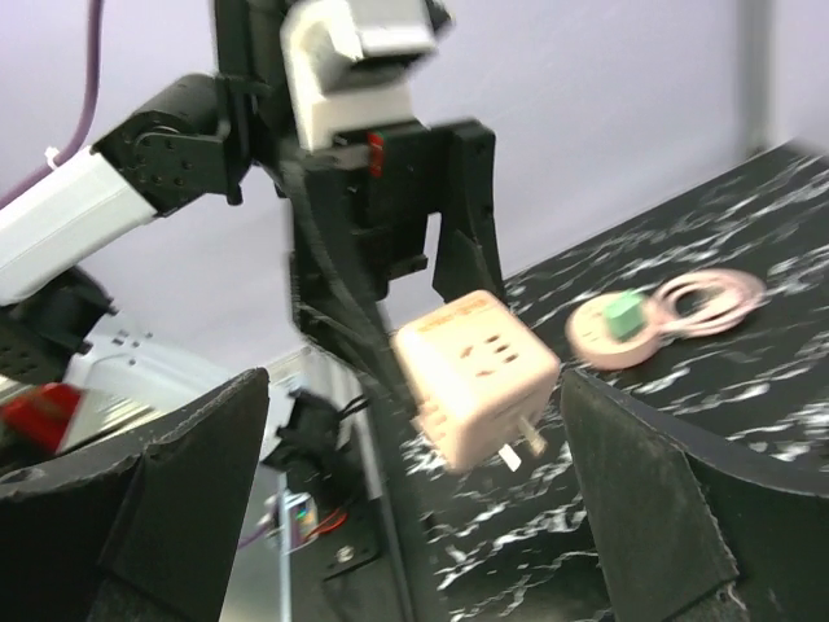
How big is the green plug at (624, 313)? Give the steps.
Real size ≈ 5.3 cm
Opposite edges: (623, 293), (626, 340)
Size in pixels = √((626 − 623)² + (340 − 293)²) = 47 px
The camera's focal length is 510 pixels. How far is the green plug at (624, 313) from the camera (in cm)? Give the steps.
Distance from the camera = focal length × real size ÷ size in pixels = 510 × 5.3 ÷ 47 = 57.5 cm
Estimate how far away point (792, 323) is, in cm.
54.1
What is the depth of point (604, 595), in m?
0.43
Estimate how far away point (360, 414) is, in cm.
69.4
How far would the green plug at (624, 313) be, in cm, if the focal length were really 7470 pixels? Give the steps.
Distance from the camera = focal length × real size ÷ size in pixels = 7470 × 5.3 ÷ 47 = 842.4 cm
